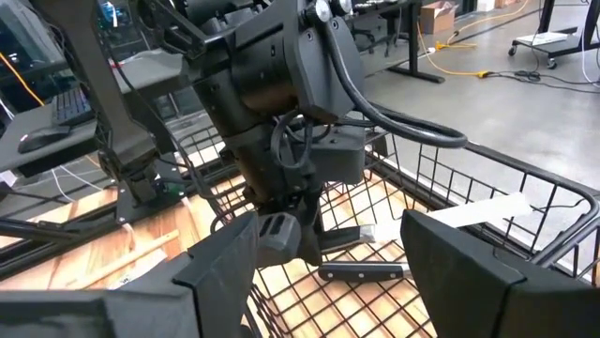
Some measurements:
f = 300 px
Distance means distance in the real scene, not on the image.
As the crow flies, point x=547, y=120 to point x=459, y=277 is one hundred three inches.
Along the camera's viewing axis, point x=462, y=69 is one hundred twenty inches out.
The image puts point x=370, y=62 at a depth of one hundred forty-seven inches.
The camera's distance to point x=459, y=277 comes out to three inches.
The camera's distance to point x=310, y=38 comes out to seven inches.
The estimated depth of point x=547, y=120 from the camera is eighty-two inches.
